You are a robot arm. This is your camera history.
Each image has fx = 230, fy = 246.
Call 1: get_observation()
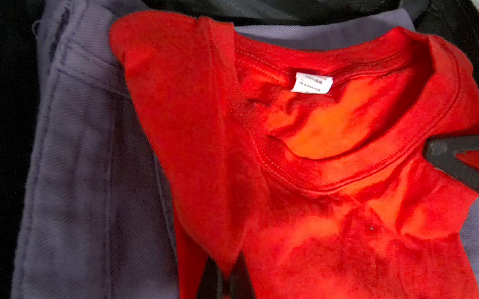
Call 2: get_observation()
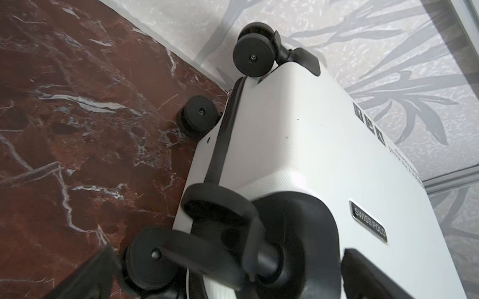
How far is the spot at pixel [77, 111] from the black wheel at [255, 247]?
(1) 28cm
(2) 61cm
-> 1
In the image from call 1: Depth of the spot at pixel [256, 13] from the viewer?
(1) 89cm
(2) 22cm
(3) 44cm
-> 2
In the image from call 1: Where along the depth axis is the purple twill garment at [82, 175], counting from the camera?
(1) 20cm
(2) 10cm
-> 2
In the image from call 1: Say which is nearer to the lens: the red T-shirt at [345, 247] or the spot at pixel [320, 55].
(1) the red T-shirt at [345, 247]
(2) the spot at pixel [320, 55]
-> 1
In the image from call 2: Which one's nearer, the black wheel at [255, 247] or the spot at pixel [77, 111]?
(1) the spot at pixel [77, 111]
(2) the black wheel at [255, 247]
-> 2
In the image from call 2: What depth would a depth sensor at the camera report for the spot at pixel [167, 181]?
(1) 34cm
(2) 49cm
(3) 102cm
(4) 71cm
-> 1
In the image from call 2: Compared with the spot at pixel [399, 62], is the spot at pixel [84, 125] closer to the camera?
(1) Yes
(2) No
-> 1
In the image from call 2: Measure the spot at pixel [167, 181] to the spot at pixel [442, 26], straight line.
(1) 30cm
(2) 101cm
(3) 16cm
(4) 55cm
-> 4
